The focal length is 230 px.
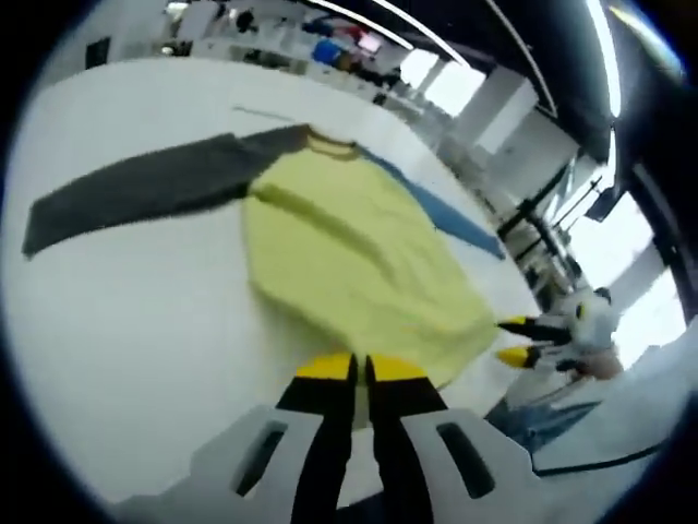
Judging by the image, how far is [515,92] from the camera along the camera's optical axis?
8.121ft

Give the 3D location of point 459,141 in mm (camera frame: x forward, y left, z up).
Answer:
(3020, -1564, 1758)

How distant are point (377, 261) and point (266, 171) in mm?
176

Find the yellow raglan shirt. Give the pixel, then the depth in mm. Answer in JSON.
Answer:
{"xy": [354, 257], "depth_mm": 251}

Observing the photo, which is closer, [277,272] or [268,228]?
[277,272]

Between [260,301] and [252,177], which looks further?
[252,177]

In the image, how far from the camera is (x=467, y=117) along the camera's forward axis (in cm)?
343.0

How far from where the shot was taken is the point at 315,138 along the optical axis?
379 mm

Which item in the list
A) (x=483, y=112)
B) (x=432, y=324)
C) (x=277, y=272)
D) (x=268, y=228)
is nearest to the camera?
(x=277, y=272)

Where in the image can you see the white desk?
(120, 317)

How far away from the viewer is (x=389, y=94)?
84.92 inches

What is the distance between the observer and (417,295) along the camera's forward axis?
10.23 inches

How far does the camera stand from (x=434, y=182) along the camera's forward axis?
23.33 inches

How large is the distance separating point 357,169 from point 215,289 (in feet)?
1.023

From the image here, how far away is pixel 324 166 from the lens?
0.338 meters

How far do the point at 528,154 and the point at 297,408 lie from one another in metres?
5.188

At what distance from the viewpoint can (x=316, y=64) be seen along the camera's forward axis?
1.612 meters

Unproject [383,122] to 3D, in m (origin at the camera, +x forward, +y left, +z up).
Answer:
(0.777, -0.096, 0.504)

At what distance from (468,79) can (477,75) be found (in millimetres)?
249
